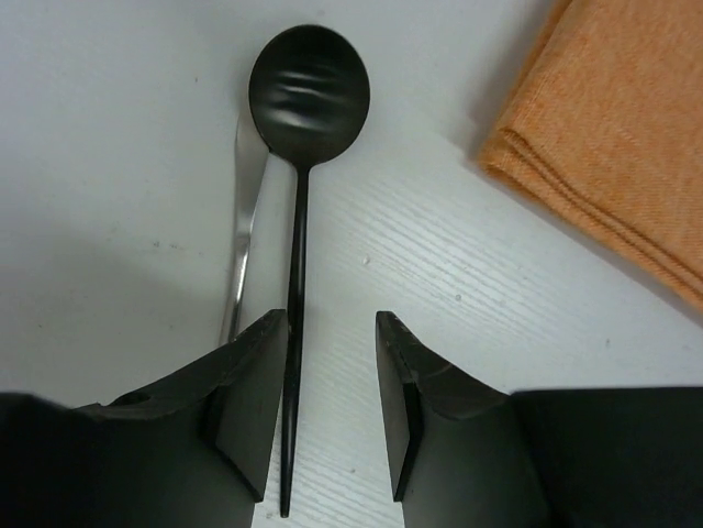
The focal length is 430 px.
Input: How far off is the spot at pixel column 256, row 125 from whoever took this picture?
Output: about 0.174 metres
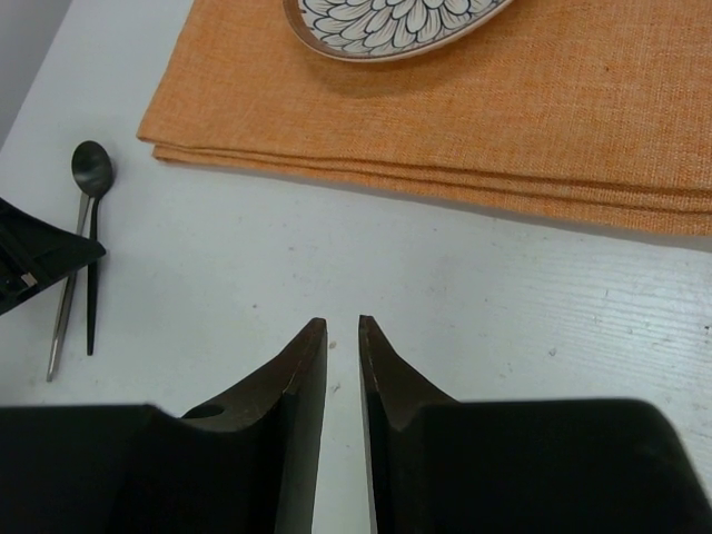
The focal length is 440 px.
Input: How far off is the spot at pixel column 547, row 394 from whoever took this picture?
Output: about 0.224 metres
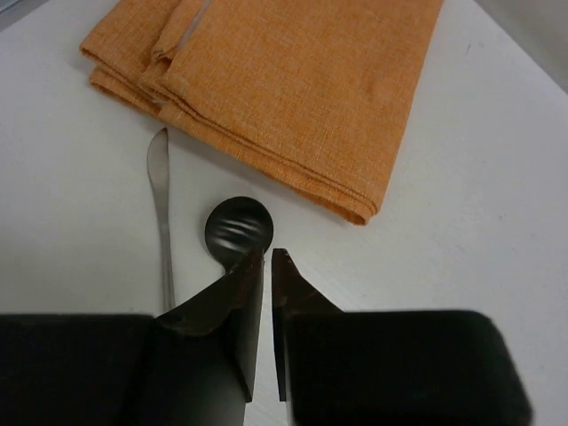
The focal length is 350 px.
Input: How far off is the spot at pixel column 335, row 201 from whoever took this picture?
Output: about 0.259 metres
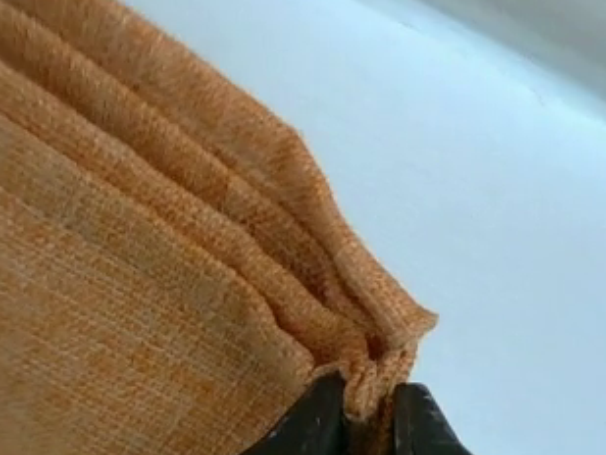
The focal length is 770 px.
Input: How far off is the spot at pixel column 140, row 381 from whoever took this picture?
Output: about 0.169 metres
